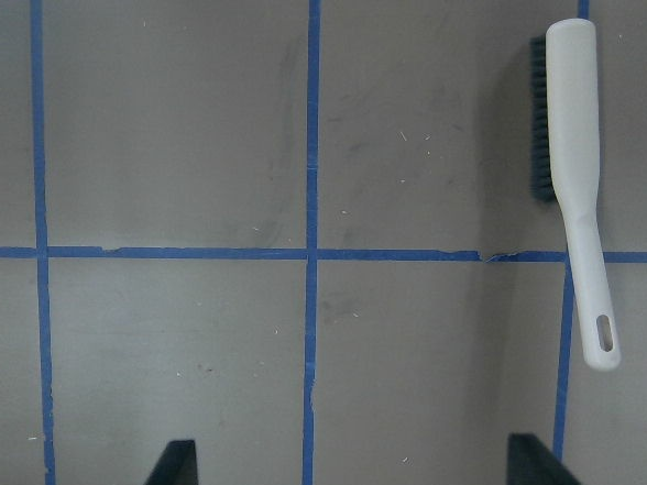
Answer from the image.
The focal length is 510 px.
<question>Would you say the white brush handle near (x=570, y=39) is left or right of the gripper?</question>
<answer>right</answer>
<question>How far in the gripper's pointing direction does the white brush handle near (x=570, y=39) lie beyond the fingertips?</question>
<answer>approx. 263 mm</answer>
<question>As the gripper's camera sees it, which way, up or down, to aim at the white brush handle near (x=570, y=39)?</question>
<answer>up</answer>
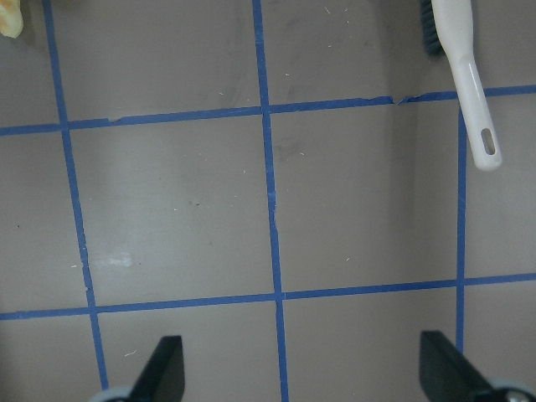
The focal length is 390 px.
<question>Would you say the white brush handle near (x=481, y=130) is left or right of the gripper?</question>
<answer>right</answer>
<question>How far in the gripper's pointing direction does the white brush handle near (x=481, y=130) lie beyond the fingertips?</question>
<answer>approx. 246 mm</answer>
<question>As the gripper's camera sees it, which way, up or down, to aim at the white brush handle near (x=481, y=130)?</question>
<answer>up</answer>
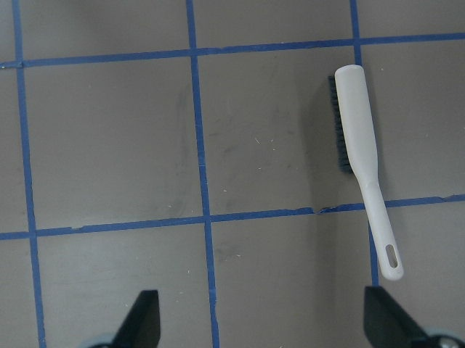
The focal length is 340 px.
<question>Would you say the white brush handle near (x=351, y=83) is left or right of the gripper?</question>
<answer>right</answer>
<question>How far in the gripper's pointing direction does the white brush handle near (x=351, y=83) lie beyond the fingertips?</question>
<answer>approx. 293 mm</answer>
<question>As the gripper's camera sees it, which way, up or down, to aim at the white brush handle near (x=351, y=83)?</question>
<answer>up</answer>
